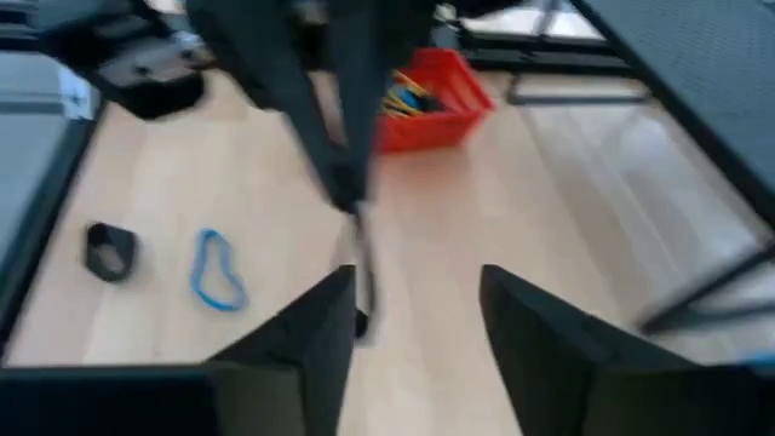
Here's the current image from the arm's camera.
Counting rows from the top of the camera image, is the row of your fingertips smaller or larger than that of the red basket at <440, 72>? Larger.
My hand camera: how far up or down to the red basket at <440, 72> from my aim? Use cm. Up 5.1 cm.
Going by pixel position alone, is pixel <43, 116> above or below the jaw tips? Above.
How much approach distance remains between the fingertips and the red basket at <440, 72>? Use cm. 41.4 cm.
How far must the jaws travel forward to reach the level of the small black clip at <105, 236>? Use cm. 18.1 cm.
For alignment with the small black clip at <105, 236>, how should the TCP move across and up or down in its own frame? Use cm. Left 22.7 cm, then down 6.6 cm.
